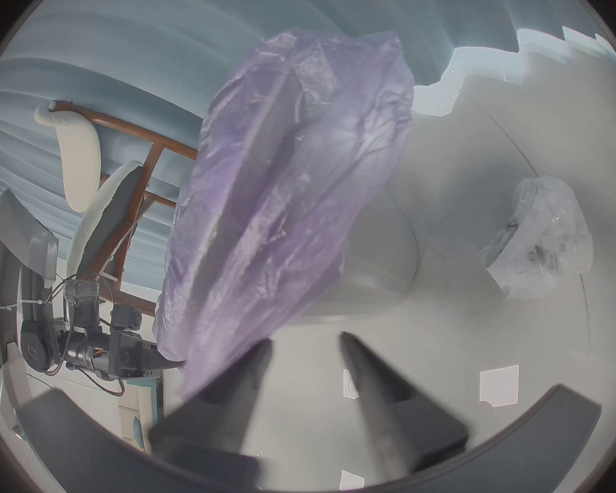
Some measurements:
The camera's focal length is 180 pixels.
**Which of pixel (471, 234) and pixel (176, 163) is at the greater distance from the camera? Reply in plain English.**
The farther one is pixel (176, 163).

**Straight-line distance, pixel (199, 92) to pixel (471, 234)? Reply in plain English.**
roughly 54.0 centimetres

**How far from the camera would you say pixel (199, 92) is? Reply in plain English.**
Estimated at 27.9 centimetres.

